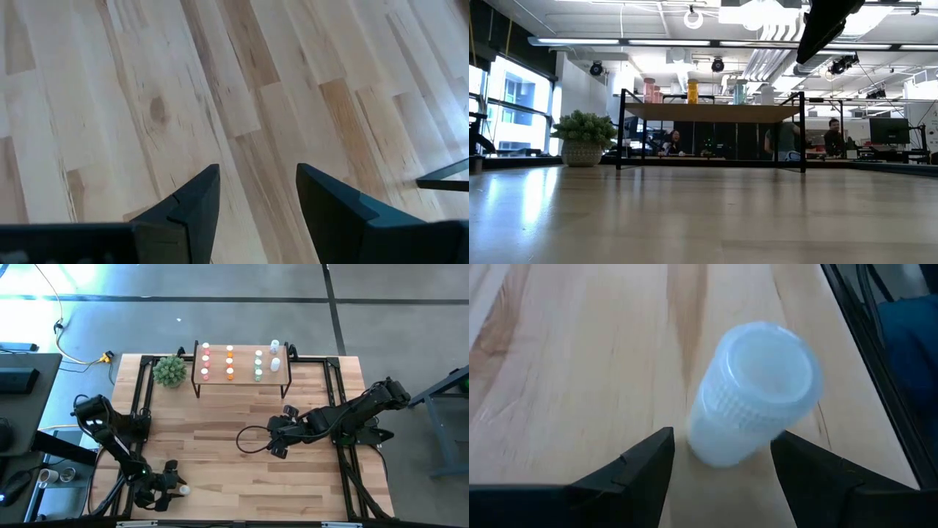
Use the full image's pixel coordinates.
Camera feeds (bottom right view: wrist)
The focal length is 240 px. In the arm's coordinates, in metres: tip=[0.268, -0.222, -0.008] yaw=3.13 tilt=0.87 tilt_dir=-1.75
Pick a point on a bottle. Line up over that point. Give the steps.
Bottle: pixel (751, 392)
Spot straight below the gripper: (727, 439)
Gap right in the image ≈ -0.008 m (as if seen from straight overhead; perspective puts the point's pixel right of the landing spot)
Gap up in the image ≈ -0.006 m (as if seen from straight overhead; perspective puts the point's pixel above the landing spot)
Image right, in the arm's axes = (cos(yaw), sin(yaw)) = (cos(3.13), sin(3.13)) = (-1.000, 0.012)
Image up, in the arm's axes = (-sin(yaw), cos(yaw)) = (-0.012, -1.000)
Move = gap right × image right + gap up × image up = -0.008 × (-1.000, 0.012) + (-0.006) × (-0.012, -1.000) = (0.008, 0.006) m
Goal = tip + move = (0.268, -0.222) + (0.008, 0.006) = (0.276, -0.216) m
Distance to move = √(0.008² + 0.006²) = 0.010 m
Lined up to begin with (within 0.02 m)? 0.010 < 0.02, so yes
